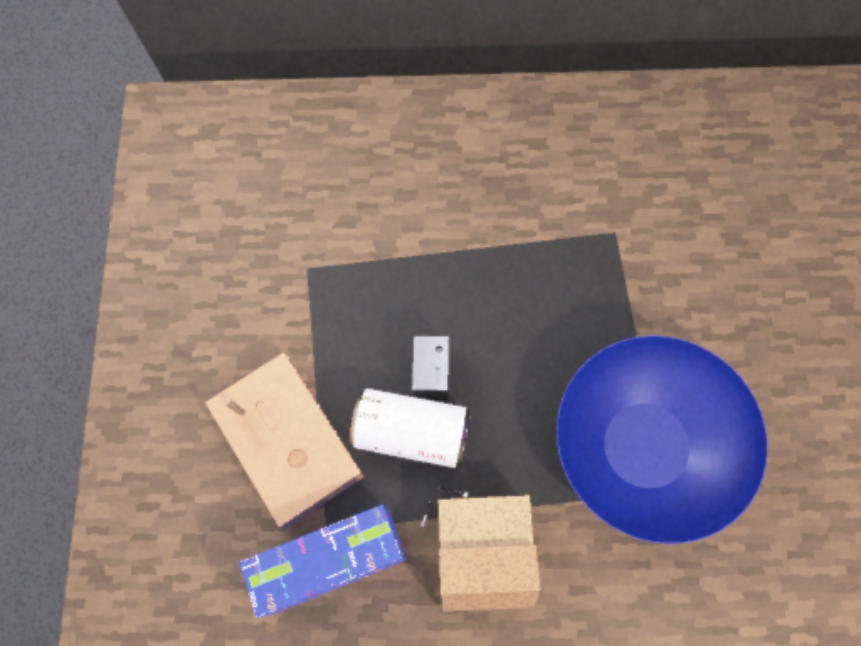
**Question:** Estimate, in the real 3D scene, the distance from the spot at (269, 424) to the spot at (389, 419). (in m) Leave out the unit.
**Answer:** 0.140

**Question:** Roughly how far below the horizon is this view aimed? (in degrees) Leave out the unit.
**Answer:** 73

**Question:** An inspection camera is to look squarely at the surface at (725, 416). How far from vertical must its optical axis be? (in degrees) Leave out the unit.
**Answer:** 44

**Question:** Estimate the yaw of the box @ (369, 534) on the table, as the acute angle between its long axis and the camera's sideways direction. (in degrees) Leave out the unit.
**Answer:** 21

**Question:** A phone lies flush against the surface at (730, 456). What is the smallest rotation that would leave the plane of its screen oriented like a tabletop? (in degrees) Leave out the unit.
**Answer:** 43

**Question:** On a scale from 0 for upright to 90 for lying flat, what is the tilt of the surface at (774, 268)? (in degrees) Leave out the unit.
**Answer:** 90

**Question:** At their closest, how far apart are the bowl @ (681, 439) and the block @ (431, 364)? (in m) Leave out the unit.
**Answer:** 0.120

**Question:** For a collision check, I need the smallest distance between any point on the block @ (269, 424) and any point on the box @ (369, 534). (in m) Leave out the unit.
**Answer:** 0.023

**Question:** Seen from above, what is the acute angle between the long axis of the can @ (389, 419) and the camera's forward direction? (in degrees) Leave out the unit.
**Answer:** 74

